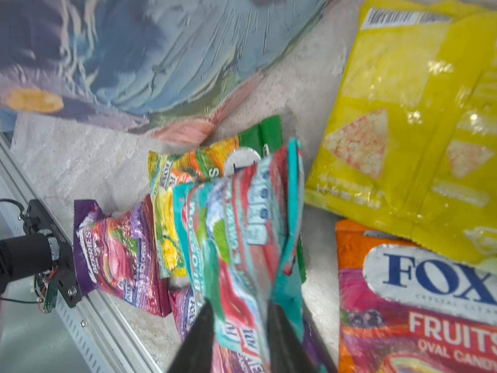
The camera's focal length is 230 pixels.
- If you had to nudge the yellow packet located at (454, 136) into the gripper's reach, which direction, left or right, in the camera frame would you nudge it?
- Left.
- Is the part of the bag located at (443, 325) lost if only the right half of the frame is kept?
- No.
